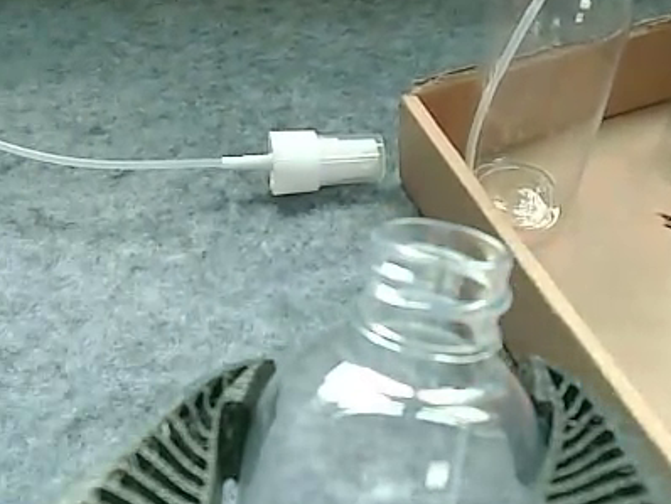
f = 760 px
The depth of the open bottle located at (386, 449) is 10 centimeters.
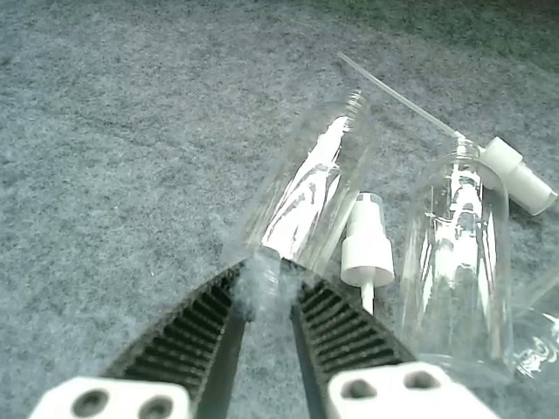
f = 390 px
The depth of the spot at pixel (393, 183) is 21 centimeters.
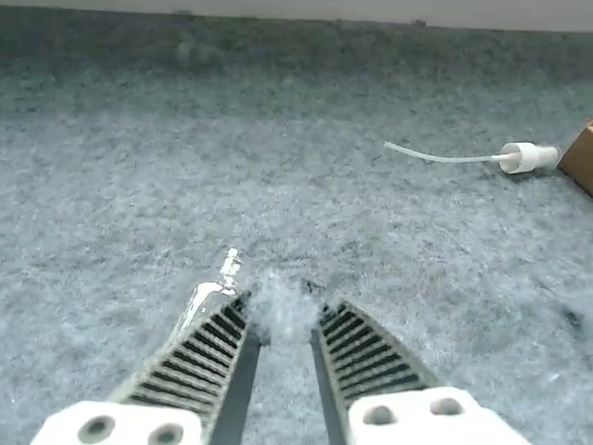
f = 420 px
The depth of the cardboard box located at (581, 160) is 31 centimeters.
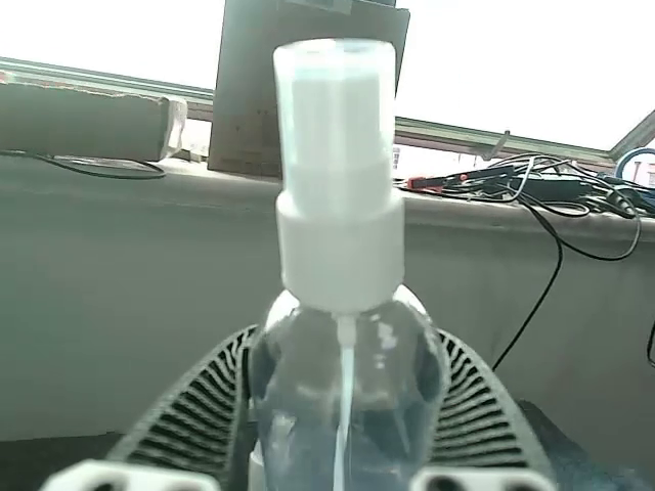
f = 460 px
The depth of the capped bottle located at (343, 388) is 10 centimeters.
